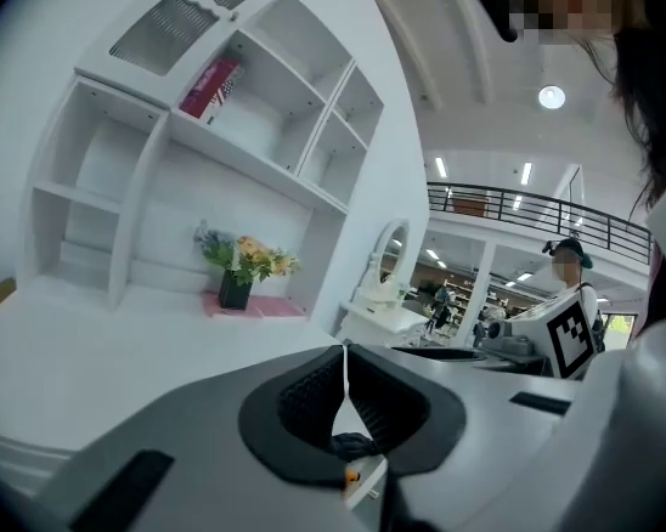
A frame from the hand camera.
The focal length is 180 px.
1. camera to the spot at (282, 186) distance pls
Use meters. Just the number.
0.674
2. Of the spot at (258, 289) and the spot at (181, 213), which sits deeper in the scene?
spot at (258, 289)
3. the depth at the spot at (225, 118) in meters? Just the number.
0.518
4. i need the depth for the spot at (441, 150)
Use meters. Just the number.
4.364
